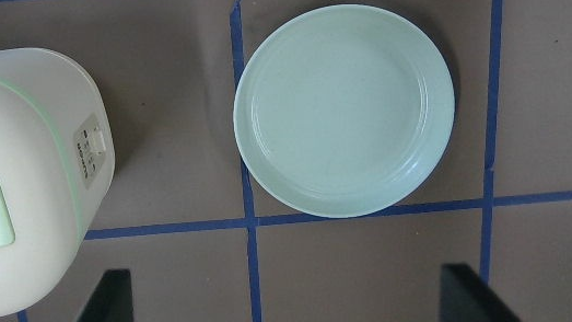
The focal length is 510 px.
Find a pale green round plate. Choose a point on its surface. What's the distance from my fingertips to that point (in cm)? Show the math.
Where the fingertips would meet: pixel (283, 281), depth ≈ 16.0 cm
Pale green round plate: pixel (343, 110), depth ≈ 47.3 cm
Ahead = object depth - fingertip depth = 47.3 - 16.0 = 31.3 cm
Right of the fingertips ≈ 7.8 cm
Down from the fingertips ≈ -4.2 cm
Total distance = sqrt(ahead^2 + right^2 + down^2) = sqrt(31.3^2 + 7.8^2 + (-4.2)^2) = 32.5 cm
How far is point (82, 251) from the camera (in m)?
0.511
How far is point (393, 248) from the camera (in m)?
0.517
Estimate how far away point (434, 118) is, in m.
0.468
